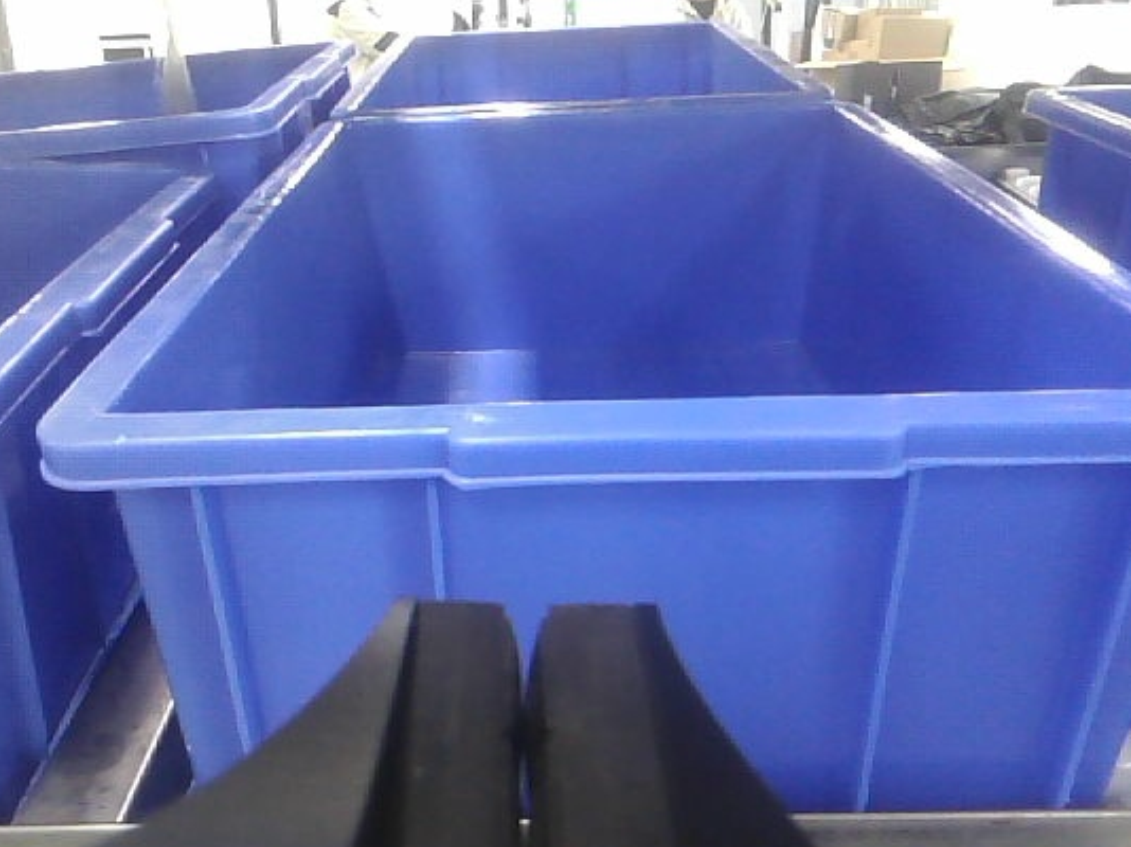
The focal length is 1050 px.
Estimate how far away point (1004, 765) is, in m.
0.34
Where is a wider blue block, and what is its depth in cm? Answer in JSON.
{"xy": [657, 60], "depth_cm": 107.8}
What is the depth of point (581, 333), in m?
0.75
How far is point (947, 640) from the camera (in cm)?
31.5
